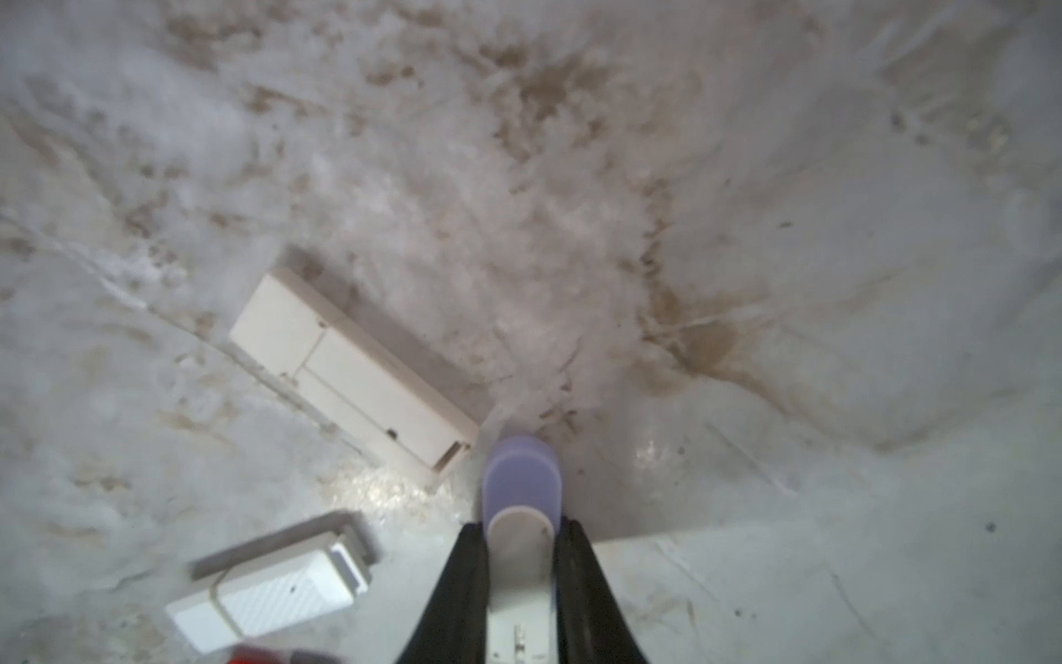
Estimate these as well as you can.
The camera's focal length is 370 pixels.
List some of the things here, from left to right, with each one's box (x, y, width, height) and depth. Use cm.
white plastic device: [166, 531, 203, 122], 9.6 cm
white plastic device: [230, 268, 248, 217], 8.0 cm
white plastic device: [486, 505, 70, 159], 8.5 cm

